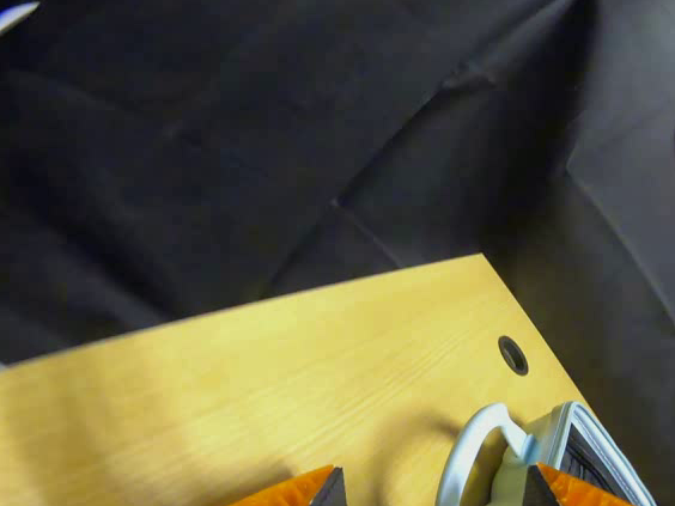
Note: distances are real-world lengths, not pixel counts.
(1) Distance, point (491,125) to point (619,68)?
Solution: 8.2 in
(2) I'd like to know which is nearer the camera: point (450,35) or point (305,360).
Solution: point (305,360)
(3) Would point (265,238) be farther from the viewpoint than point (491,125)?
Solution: yes
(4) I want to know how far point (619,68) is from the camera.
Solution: 13.6 in
